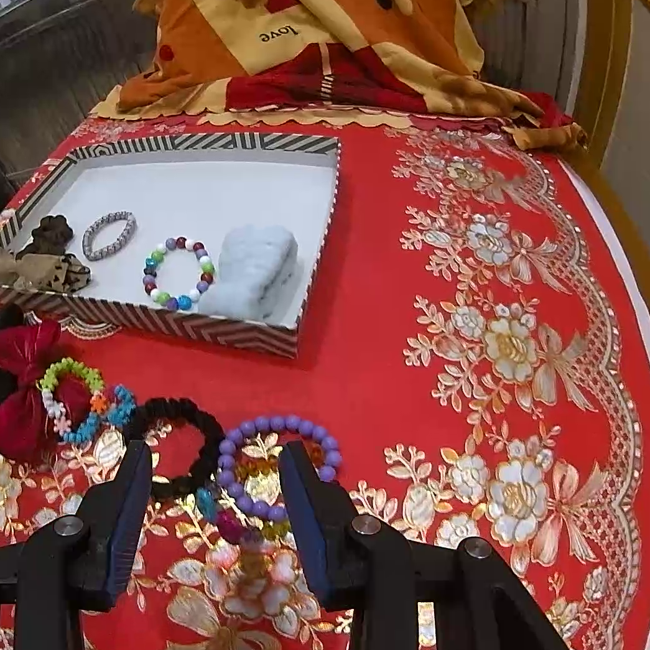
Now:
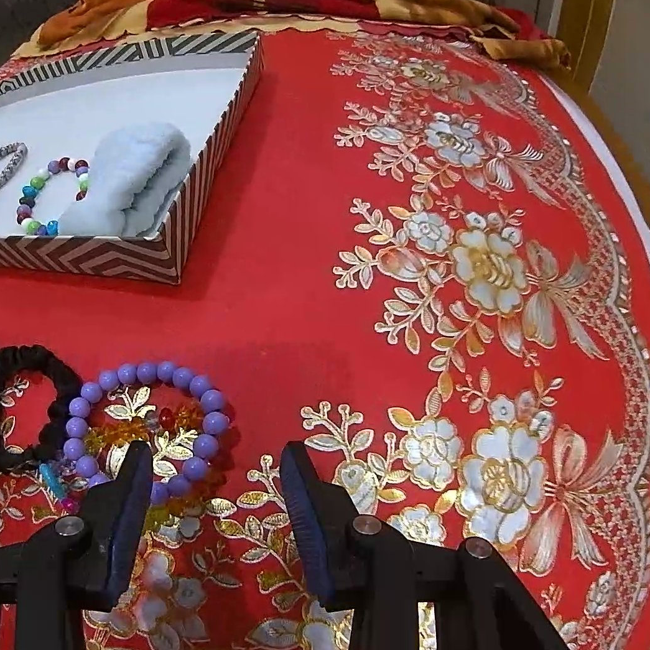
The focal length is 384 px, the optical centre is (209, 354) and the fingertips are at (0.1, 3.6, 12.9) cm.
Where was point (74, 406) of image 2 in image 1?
[224, 446]
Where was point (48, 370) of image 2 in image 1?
[195, 418]
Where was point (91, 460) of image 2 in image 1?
[239, 486]
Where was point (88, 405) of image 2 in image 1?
[234, 446]
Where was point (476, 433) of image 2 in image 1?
[498, 465]
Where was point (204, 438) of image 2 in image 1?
[325, 468]
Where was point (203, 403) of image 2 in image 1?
[324, 445]
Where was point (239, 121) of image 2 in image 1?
[330, 225]
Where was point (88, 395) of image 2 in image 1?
[233, 439]
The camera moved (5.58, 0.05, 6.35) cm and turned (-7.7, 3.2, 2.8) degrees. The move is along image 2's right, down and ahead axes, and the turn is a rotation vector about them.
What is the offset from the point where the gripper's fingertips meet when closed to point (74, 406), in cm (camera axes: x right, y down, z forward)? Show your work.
Match in image 1: (224, 446)
Lens distortion: small
With the camera's turn undone = (224, 446) rotated by (7.7, -3.2, -2.8) degrees = (206, 392)
Parallax in x = 206 - 74 = 132 px
Pixels from centre = 206 - 209 = -3 px
Depth = (focal length · move right - pixels from centre · move ahead) / parallax = (384 · 5.58 - (-3) · 6.35) / 132 = (2142.72 - (-19.05)) / 132 = 2161.77 / 132 = 16.4 cm
Right of the camera ≈ -6.1 cm
Down from the camera ≈ 2.3 cm
Offset = (right, down, depth) - fingertips = (-6.1, 2.3, 16.4) - (0.1, 3.6, 12.9) = (-6.2, -1.3, 3.5) cm
Between the fingers? no
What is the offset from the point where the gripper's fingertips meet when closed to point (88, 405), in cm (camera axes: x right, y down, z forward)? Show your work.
Match in image 1: (234, 446)
Lens distortion: small
With the camera's turn undone = (234, 446) rotated by (7.7, -3.2, -2.8) degrees = (215, 392)
Parallax in x = 215 - 88 = 127 px
Pixels from centre = 215 - 209 = 6 px
Depth = (focal length · move right - pixels from centre · move ahead) / parallax = (384 · 5.58 - 6 · 6.35) / 127 = (2142.72 - 38.1) / 127 = 2104.62 / 127 = 16.6 cm
Right of the camera ≈ -5.5 cm
Down from the camera ≈ 2.3 cm
Offset = (right, down, depth) - fingertips = (-5.5, 2.3, 16.6) - (0.1, 3.6, 12.9) = (-5.6, -1.3, 3.7) cm
Between the fingers? no
